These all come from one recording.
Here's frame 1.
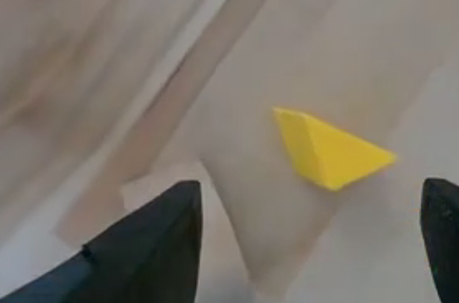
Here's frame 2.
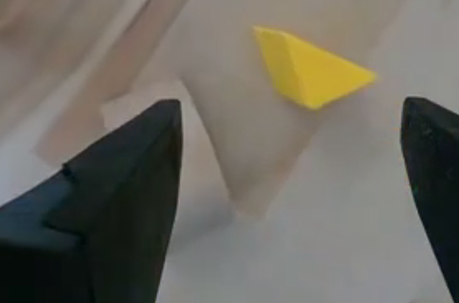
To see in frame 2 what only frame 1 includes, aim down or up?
up
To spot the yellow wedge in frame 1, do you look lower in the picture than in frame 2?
yes
